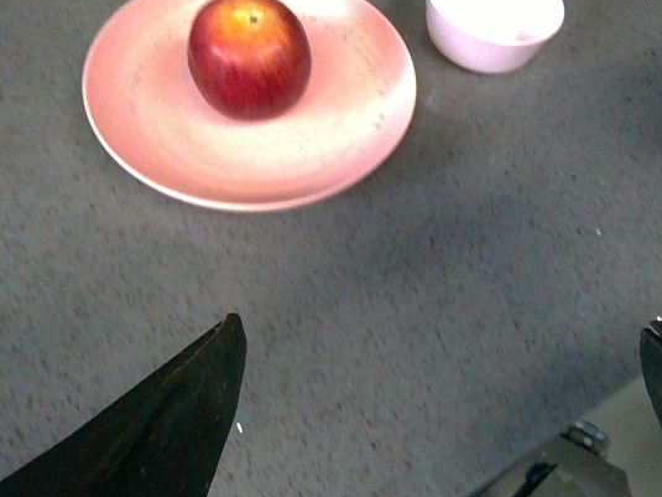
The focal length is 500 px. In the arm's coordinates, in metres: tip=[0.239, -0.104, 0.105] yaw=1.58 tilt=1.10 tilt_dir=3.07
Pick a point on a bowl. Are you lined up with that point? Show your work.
Bowl: at (493, 6)
Going straight down, the gripper lands at: (346, 465)
Gap right in the image ≈ 0.107 m
Gap up in the image ≈ 0.387 m
Image right, in the arm's axes = (cos(yaw), sin(yaw)) = (cos(1.58), sin(1.58)) = (-0.009, 1.000)
Image up, in the arm's axes = (-sin(yaw), cos(yaw)) = (-1.000, -0.009)
Move = gap right × image right + gap up × image up = 0.107 × (-0.009, 1.000) + 0.387 × (-1.000, -0.009) = (-0.388, 0.104) m
New position = tip + move = (0.239, -0.104) + (-0.388, 0.104) = (-0.149, 0.000) m
Distance to move = √((-0.388)² + 0.104²) = 0.402 m
Lined up (within 0.02 m)? 0.402 ≥ 0.02, so no
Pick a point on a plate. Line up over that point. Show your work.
Plate: at (207, 159)
Going straight down, the gripper lands at: (346, 465)
Gap right in the image ≈ -0.107 m
Gap up in the image ≈ 0.182 m
Image right, in the arm's axes = (cos(yaw), sin(yaw)) = (cos(1.58), sin(1.58)) = (-0.009, 1.000)
Image up, in the arm's axes = (-sin(yaw), cos(yaw)) = (-1.000, -0.009)
Move = gap right × image right + gap up × image up = -0.107 × (-0.009, 1.000) + 0.182 × (-1.000, -0.009) = (-0.181, -0.109) m
New position = tip + move = (0.239, -0.104) + (-0.181, -0.109) = (0.058, -0.213) m
Distance to move = √((-0.181)² + (-0.109)²) = 0.211 m
Lined up already (within 0.02 m)? 0.211 ≥ 0.02, so no
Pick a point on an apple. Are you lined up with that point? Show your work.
Apple: at (249, 50)
Going straight down, the gripper lands at: (346, 465)
Gap right in the image ≈ -0.081 m
Gap up in the image ≈ 0.214 m
Image right, in the arm's axes = (cos(yaw), sin(yaw)) = (cos(1.58), sin(1.58)) = (-0.009, 1.000)
Image up, in the arm's axes = (-sin(yaw), cos(yaw)) = (-1.000, -0.009)
Move = gap right × image right + gap up × image up = -0.081 × (-0.009, 1.000) + 0.214 × (-1.000, -0.009) = (-0.213, -0.083) m
New position = tip + move = (0.239, -0.104) + (-0.213, -0.083) = (0.026, -0.187) m
Distance to move = √((-0.213)² + (-0.083)²) = 0.229 m
Lined up (within 0.02 m)? 0.229 ≥ 0.02, so no
